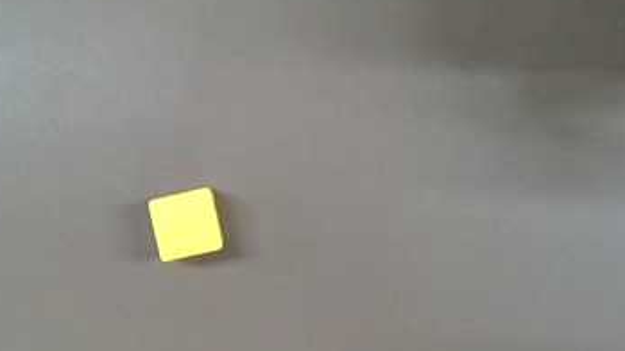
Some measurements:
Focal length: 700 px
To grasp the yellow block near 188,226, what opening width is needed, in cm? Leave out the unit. 5.6
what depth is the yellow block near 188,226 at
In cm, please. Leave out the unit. 54.0
